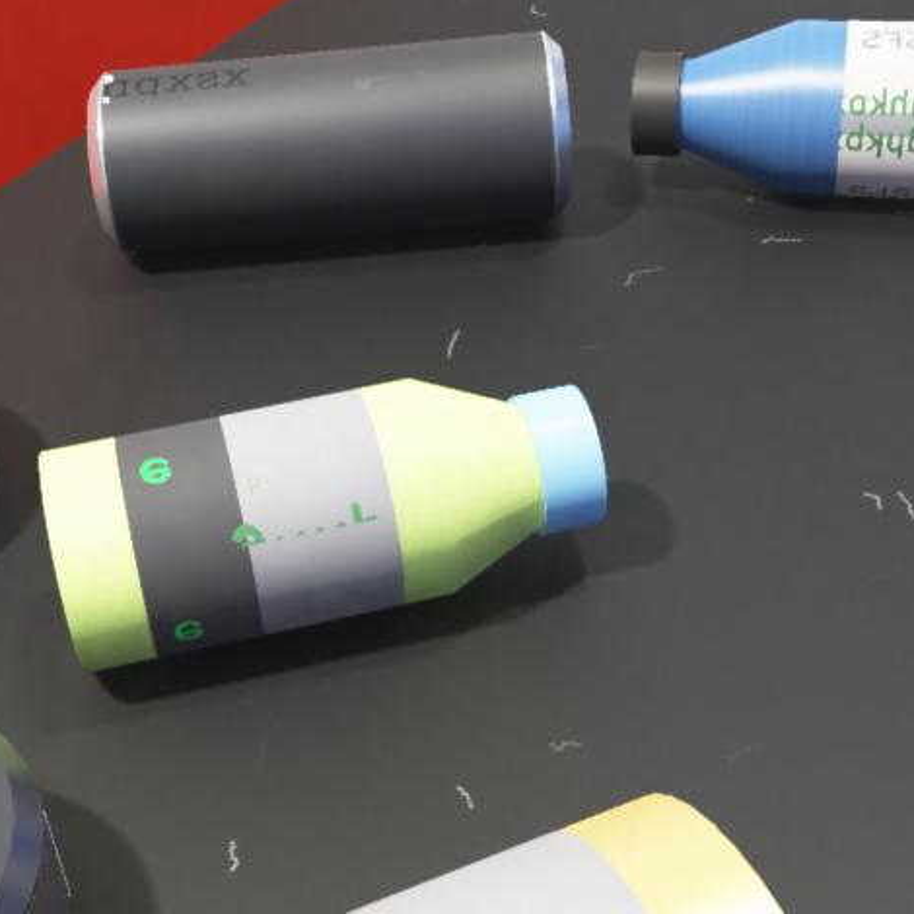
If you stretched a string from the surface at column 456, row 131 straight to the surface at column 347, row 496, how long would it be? 0.161 m.
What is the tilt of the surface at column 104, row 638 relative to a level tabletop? 83 deg.
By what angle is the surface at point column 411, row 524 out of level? 68 deg.
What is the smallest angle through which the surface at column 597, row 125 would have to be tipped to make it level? 0 deg.
